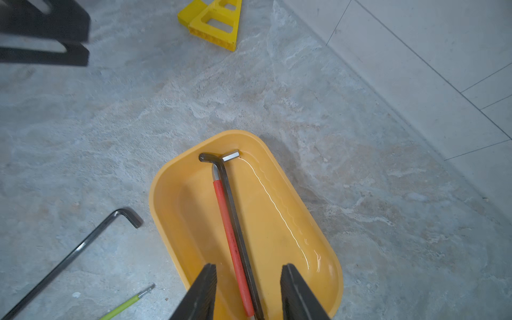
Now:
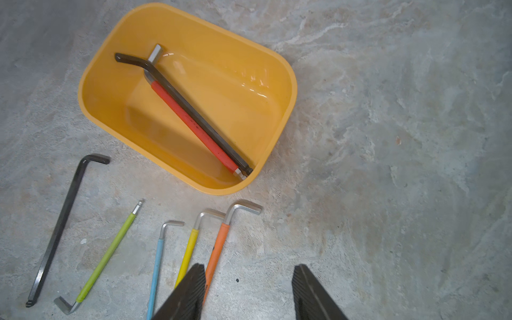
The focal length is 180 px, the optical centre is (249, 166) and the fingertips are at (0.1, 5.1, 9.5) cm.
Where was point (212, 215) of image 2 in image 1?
out of view
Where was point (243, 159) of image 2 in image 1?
[262, 308]
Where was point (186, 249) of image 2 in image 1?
out of view
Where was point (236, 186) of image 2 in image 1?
out of view
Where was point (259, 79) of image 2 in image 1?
[305, 237]
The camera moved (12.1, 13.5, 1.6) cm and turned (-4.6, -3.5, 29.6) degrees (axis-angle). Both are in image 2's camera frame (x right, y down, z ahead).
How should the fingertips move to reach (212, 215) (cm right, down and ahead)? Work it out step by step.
In image 1: out of view, so can't triangulate
Depth ~ 23.4 cm
Right of the camera ~ -4.8 cm
Down from the camera ~ 5.9 cm
Offset = (right, down, depth) - fingertips = (-4.8, 5.9, 23.4) - (0.1, 5.1, 9.5) = (-4.9, 0.8, 13.9) cm
Would the fingertips close on that exact spot? no
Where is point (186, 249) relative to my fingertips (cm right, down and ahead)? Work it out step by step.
In image 1: out of view, so can't triangulate
Depth ~ 23.2 cm
Right of the camera ~ -8.2 cm
Down from the camera ~ 9.9 cm
Offset = (right, down, depth) - fingertips = (-8.2, 9.9, 23.2) - (0.1, 5.1, 9.5) = (-8.3, 4.8, 13.7) cm
Would the fingertips close on that exact spot? no
